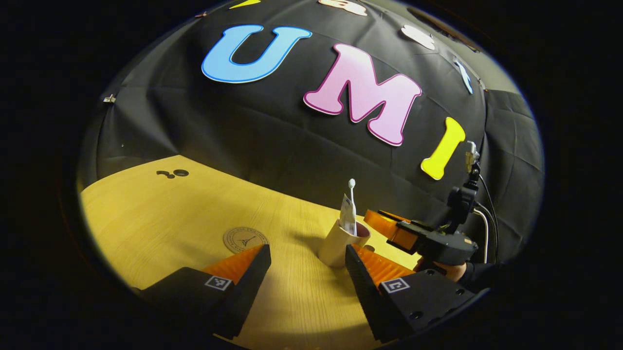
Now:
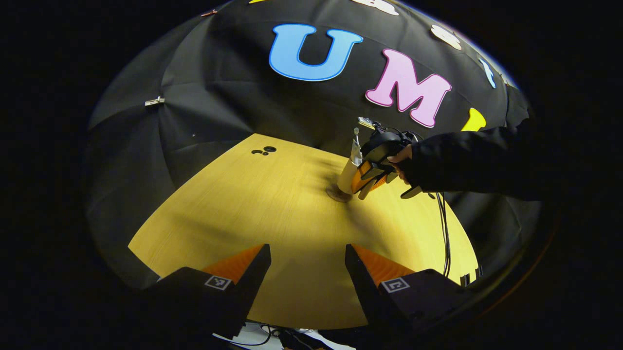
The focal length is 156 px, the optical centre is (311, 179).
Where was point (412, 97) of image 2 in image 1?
[371, 102]
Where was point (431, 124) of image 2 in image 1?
[398, 141]
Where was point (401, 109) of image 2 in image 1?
[355, 118]
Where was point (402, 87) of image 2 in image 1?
[356, 88]
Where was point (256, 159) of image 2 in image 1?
[157, 180]
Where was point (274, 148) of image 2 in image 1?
[187, 173]
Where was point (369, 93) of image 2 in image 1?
[308, 96]
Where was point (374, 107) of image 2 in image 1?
[316, 116]
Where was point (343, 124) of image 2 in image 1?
[275, 145]
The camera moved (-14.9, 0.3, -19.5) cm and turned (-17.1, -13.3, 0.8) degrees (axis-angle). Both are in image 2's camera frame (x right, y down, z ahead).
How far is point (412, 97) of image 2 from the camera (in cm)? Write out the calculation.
Same point in image 1: (371, 102)
Lens distortion: too large to triangulate
Estimated depth ≈ 45.1 cm
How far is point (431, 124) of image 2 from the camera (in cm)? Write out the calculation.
Same point in image 1: (398, 141)
Lens distortion: too large to triangulate
Estimated depth ≈ 50.8 cm
